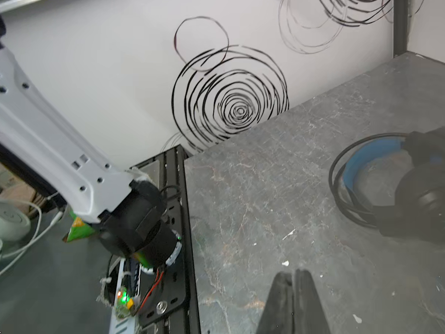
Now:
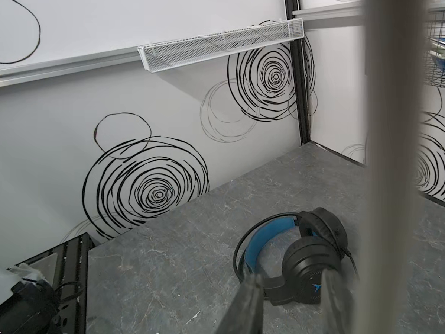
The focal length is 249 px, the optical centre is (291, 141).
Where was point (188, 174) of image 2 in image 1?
[267, 91]
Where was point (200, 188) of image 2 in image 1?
[279, 105]
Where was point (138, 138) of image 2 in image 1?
[216, 48]
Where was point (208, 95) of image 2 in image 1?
out of view
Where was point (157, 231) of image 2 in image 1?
[243, 146]
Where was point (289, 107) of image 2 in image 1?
[383, 6]
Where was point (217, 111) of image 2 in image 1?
[298, 14]
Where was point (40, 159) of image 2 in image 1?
[130, 69]
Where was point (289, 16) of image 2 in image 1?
out of view
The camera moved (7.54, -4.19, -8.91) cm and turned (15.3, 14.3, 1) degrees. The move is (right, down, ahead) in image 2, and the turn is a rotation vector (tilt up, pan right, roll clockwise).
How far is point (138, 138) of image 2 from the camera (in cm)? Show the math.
Match in image 1: (216, 48)
Lens distortion: small, but non-square pixels can throw off triangulation
Depth ≈ 67.0 cm
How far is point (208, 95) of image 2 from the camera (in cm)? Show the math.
Match in image 1: out of view, so can't triangulate
Depth ≈ 75.0 cm
